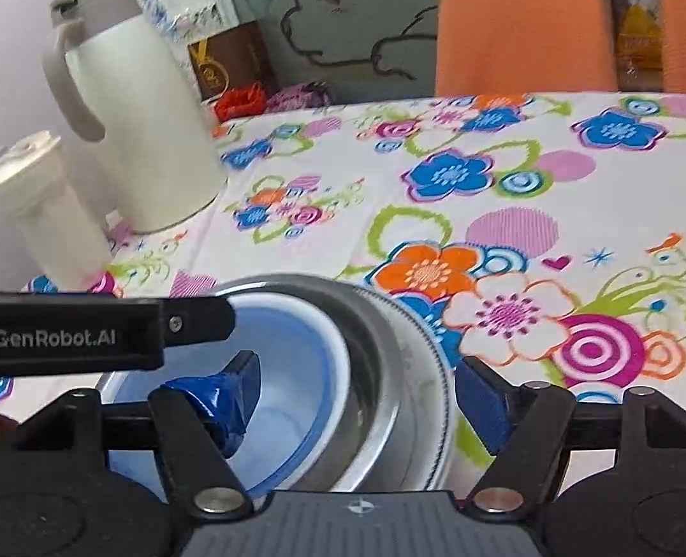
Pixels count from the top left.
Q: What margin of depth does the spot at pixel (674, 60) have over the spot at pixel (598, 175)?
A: 31.7 centimetres.
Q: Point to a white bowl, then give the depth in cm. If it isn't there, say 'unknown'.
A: (341, 371), 15.6 centimetres
